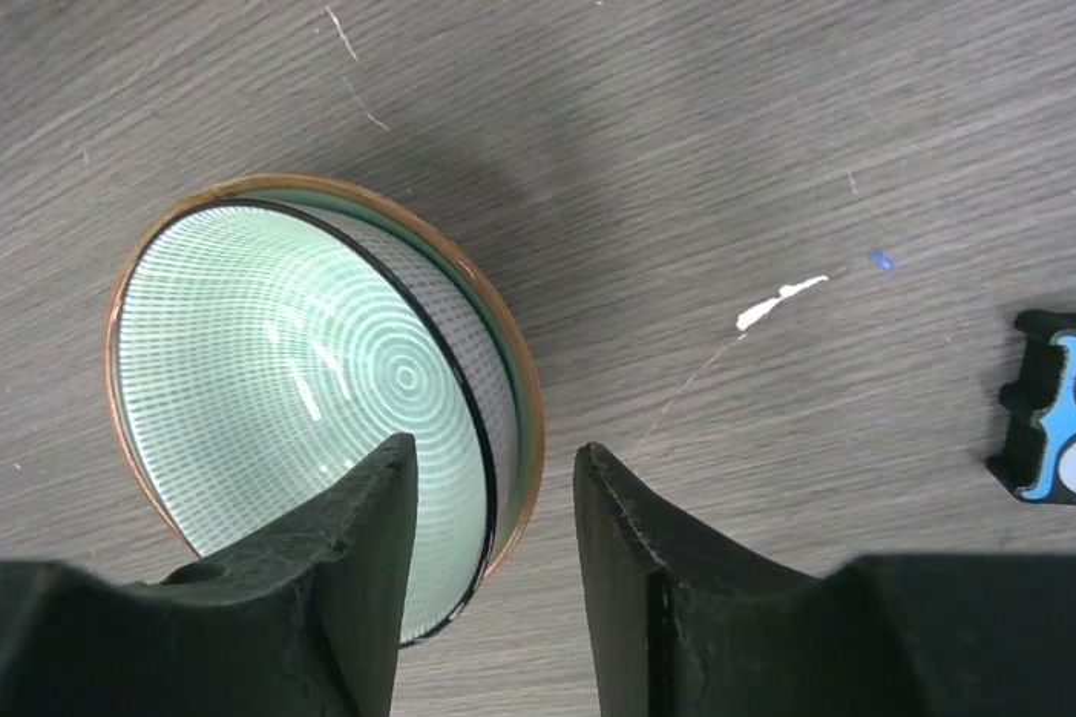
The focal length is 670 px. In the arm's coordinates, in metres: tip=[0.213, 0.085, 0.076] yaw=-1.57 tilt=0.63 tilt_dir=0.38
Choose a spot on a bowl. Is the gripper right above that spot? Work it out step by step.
Bowl: at (313, 333)
Going straight down, the gripper lands at: (493, 456)
Error right in the image ≈ -0.061 m
Error up in the image ≈ 0.018 m
Image right, in the arm's axes = (cos(yaw), sin(yaw)) = (cos(-1.57), sin(-1.57)) = (0.001, -1.000)
Image up, in the arm's axes = (-sin(yaw), cos(yaw)) = (1.000, 0.001)
Move = error right × image right + error up × image up = -0.061 × (0.001, -1.000) + 0.018 × (1.000, 0.001) = (0.018, 0.061) m
Goal = tip + move = (0.213, 0.085) + (0.018, 0.061) = (0.231, 0.146) m
Length of the move = √(0.018² + 0.061²) = 0.064 m
Lined up (within 0.02 m)? 0.064 ≥ 0.02, so no
